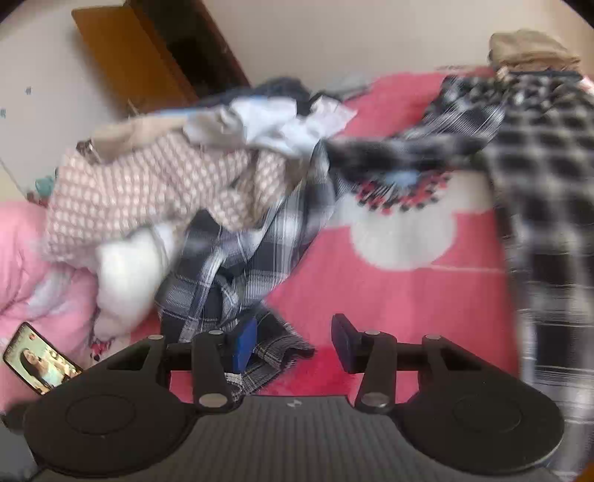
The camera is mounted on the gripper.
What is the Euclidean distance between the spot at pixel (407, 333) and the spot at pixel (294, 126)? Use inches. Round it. 11 inches
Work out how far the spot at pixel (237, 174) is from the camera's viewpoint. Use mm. 324 millimetres
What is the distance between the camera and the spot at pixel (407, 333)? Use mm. 181 millimetres
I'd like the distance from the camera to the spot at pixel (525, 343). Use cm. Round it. 12 centimetres
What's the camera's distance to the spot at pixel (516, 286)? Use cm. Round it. 15 centimetres
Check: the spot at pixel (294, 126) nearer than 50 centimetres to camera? yes
